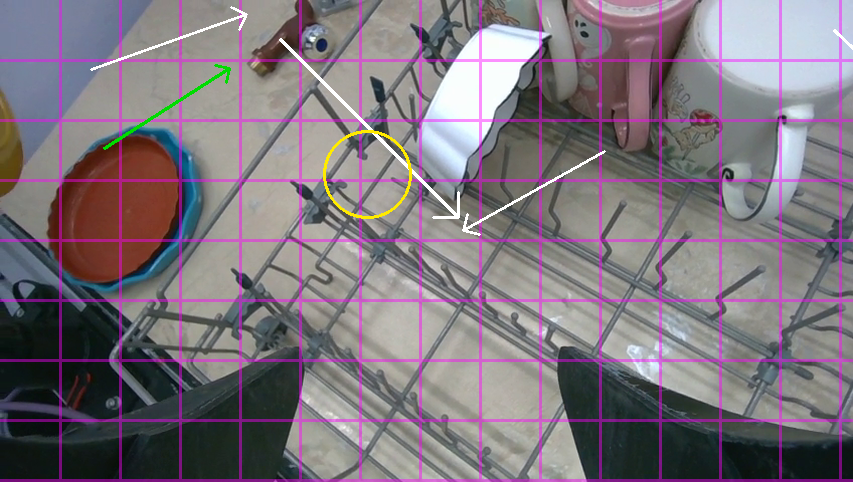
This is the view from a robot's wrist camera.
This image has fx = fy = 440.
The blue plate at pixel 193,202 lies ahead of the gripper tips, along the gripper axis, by 30.0 cm.
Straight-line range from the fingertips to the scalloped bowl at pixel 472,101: 19.1 cm.
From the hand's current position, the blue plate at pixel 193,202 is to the left.
